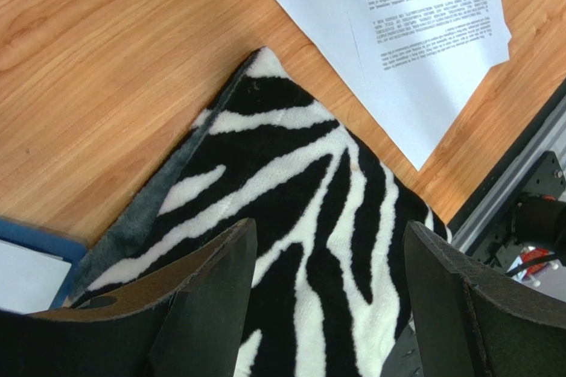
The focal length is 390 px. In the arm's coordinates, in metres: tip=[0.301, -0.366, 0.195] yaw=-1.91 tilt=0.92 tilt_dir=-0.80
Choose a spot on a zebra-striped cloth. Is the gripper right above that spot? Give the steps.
Zebra-striped cloth: pixel (279, 169)
Going straight down, the gripper lands at: (228, 192)
Gap right in the picture ~ 0.036 m
Gap up in the picture ~ 0.016 m
Picture right, in the arm's axes = (cos(yaw), sin(yaw)) = (cos(-1.91), sin(-1.91)) = (-0.333, -0.943)
Picture up, in the arm's axes = (-sin(yaw), cos(yaw)) = (0.943, -0.333)
Move = gap right * picture right + gap up * picture up = 0.036 * (-0.333, -0.943) + 0.016 * (0.943, -0.333) = (0.003, -0.039) m
New position = tip + move = (0.301, -0.366) + (0.003, -0.039) = (0.304, -0.405) m
Length of the move = sqrt(0.003**2 + (-0.039)**2) = 0.039 m
Lined up (within 0.02 m)? 0.039 >= 0.02, so no
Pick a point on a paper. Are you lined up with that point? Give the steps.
Paper: pixel (413, 76)
Going straight down, the gripper lands at: (228, 192)
Gap right in the picture ~ 0.197 m
Gap up in the picture ~ 0.106 m
Picture right, in the arm's axes = (cos(yaw), sin(yaw)) = (cos(-1.91), sin(-1.91)) = (-0.333, -0.943)
Picture up, in the arm's axes = (-sin(yaw), cos(yaw)) = (0.943, -0.333)
Move = gap right * picture right + gap up * picture up = 0.197 * (-0.333, -0.943) + 0.106 * (0.943, -0.333) = (0.034, -0.221) m
New position = tip + move = (0.301, -0.366) + (0.034, -0.221) = (0.335, -0.587) m
Length of the move = sqrt(0.034**2 + (-0.221)**2) = 0.224 m
Lined up (within 0.02 m)? 0.224 >= 0.02, so no
